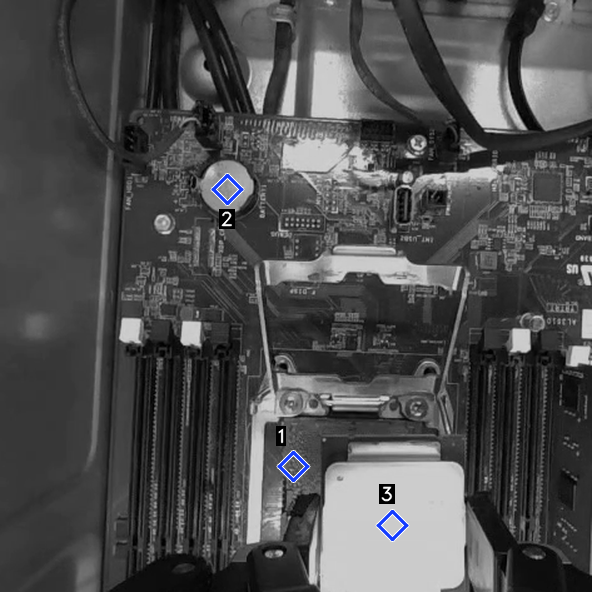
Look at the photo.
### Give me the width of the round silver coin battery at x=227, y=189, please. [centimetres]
2.0

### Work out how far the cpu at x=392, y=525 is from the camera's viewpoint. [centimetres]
14.4

